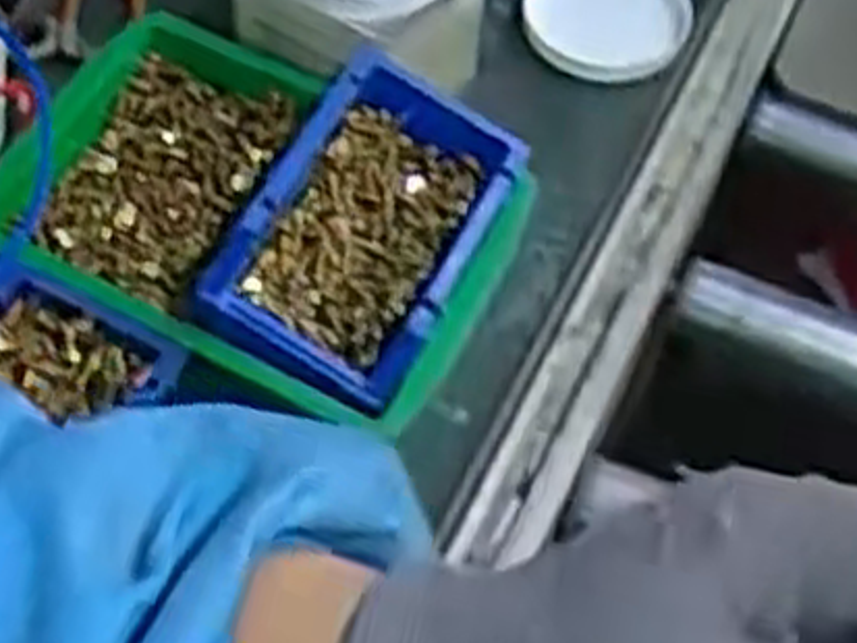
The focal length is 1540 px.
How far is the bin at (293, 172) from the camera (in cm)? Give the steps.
Endpoints: (462, 107), (285, 376)
Physical size ≈ 15.7 cm
Size in pixels = sqrt((462 - 285)^2 + (376 - 107)^2) = 322 px
Distance from the camera = focal length * physical size / size in pixels = 1540 * 15.7 / 322 = 75.1 cm
